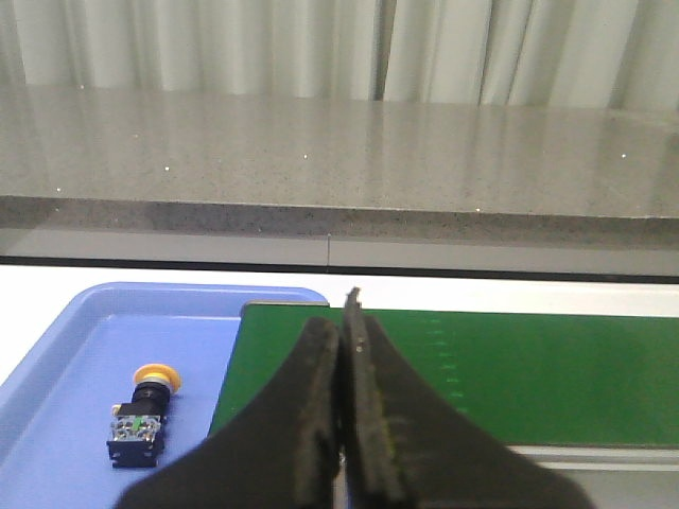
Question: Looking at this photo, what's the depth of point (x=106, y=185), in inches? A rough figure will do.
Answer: 25 inches.

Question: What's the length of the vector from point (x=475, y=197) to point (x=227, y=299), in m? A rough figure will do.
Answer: 0.34 meters.

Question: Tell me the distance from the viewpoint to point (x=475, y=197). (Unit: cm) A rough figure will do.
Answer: 67 centimeters.

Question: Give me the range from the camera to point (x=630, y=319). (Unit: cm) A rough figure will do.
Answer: 47 centimeters.

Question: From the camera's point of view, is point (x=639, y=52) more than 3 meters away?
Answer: No.

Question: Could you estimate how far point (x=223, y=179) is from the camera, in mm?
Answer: 689 millimeters.

